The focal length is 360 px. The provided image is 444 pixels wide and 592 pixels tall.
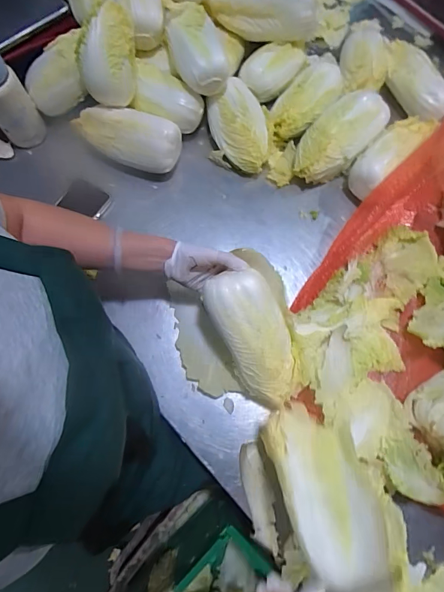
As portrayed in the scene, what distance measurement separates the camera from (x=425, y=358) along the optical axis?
61.5cm

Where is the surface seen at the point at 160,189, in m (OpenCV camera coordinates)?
(-0.118, -0.206, 0.693)

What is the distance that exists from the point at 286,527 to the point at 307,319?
31.0 cm

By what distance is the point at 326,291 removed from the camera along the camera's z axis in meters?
0.614

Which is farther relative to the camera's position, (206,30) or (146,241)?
(206,30)

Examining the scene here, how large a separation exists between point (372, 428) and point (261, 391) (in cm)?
17.8

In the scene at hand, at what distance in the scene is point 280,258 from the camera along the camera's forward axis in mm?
659

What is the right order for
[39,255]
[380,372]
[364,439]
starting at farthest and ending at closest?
[380,372], [364,439], [39,255]

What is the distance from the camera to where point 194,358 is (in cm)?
59.7

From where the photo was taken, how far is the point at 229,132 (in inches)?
26.41

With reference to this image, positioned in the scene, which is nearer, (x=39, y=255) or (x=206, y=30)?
(x=39, y=255)

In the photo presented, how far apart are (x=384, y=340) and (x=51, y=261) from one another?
526mm

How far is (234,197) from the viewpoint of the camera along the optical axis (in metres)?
0.687

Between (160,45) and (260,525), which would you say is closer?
(260,525)

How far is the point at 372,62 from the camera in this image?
669 millimetres

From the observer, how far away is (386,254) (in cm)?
65.4

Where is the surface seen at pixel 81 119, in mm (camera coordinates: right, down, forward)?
(-261, -327, 657)

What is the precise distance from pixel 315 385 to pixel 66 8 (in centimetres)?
81.7

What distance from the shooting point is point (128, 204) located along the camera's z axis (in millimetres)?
698

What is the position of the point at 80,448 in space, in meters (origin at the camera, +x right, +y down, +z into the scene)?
(-0.109, 0.118, 0.282)

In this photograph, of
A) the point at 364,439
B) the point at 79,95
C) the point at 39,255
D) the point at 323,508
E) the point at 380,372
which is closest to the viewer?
the point at 39,255

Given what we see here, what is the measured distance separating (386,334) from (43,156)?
0.729 metres

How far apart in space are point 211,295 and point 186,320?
0.455 feet
